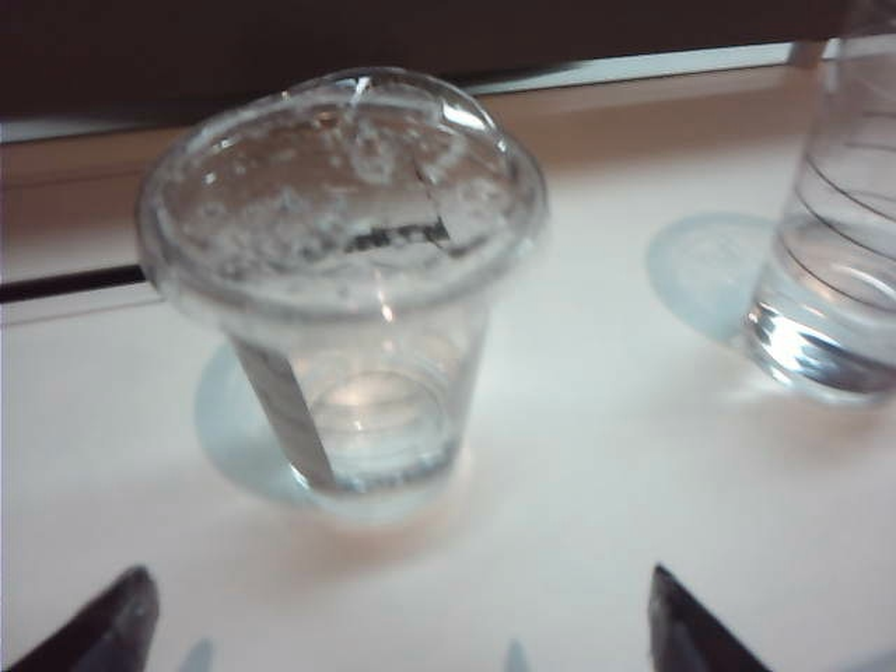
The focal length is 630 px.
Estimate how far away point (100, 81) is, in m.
0.348
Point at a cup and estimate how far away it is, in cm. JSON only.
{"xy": [343, 280], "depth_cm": 13.9}
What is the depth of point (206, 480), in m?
0.219
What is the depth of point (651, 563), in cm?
20.3
